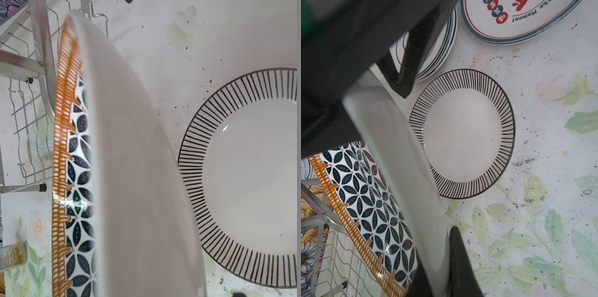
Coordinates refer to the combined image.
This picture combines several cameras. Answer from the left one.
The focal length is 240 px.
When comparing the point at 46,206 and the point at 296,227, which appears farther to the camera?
the point at 46,206

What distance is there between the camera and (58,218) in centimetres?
19.8

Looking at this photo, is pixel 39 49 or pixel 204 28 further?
pixel 204 28

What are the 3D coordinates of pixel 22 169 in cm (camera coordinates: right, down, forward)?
(-28.6, 5.2, 62.1)

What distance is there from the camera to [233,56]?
29.1cm

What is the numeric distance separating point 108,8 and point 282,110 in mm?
338

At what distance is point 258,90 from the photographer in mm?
244

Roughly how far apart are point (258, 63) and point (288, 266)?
0.695 ft

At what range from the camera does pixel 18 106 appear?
0.641 metres

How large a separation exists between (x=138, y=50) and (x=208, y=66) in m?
0.128

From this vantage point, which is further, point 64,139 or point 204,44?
point 204,44

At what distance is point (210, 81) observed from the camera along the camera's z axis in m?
0.310

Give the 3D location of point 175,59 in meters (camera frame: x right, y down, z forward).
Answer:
(0.042, -0.116, 0.346)

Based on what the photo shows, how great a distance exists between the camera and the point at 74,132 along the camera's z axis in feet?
0.573

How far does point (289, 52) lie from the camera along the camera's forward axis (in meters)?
0.250

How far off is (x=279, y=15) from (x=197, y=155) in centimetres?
17.3

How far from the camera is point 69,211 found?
195 mm

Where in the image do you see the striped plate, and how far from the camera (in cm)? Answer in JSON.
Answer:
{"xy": [285, 177], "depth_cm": 24.1}
